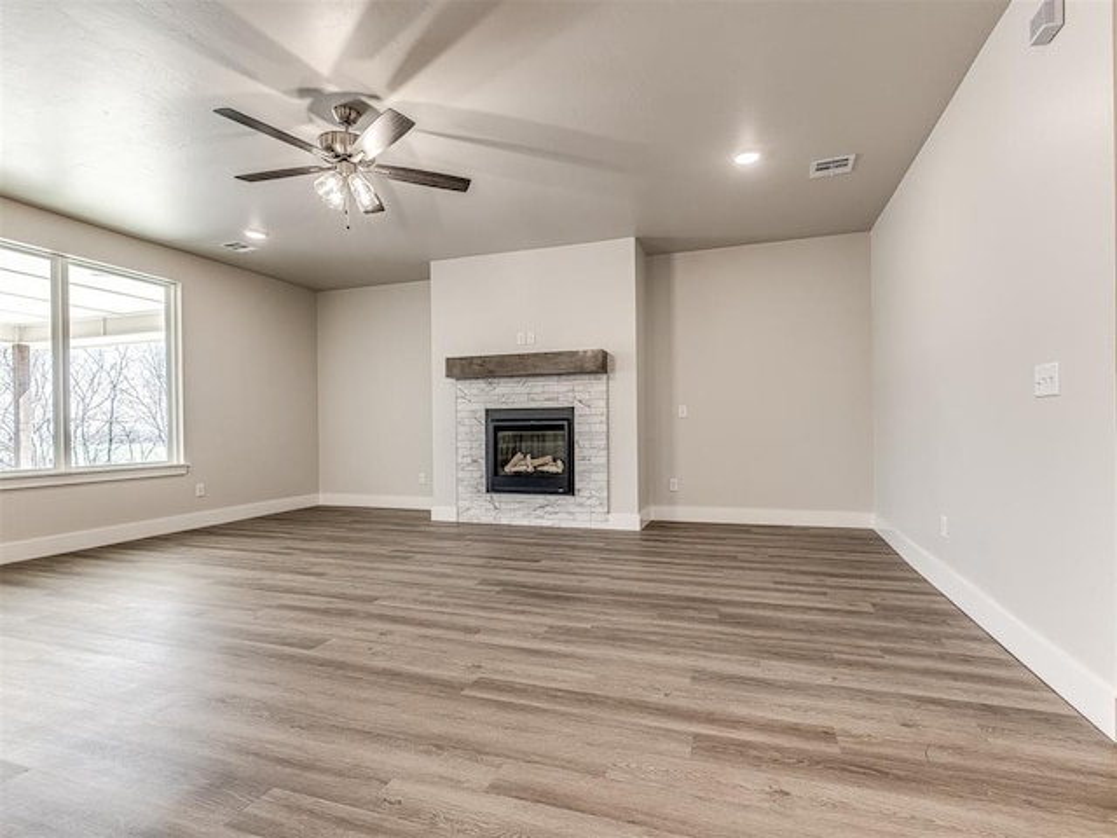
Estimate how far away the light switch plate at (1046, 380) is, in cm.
201.6
